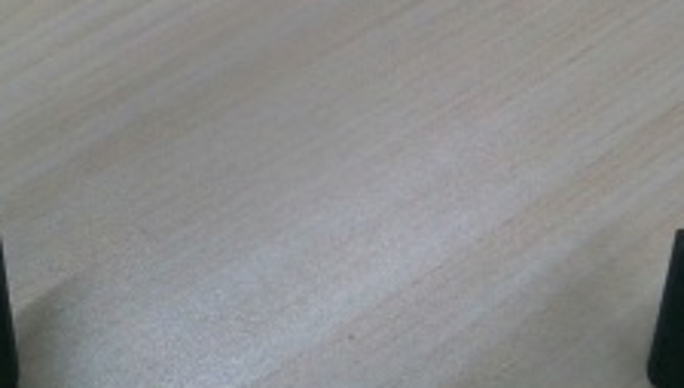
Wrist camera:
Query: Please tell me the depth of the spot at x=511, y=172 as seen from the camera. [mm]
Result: Somewhere near 120 millimetres.
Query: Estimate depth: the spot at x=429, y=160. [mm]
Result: That's 119 millimetres.
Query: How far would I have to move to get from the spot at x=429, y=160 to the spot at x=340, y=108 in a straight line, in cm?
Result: Approximately 1.9 centimetres.
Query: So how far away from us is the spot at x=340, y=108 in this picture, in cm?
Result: It's 12.3 centimetres away.
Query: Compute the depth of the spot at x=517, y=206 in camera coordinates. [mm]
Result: 117 millimetres, roughly.
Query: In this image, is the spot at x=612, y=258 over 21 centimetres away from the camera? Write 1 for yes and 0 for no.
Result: 0
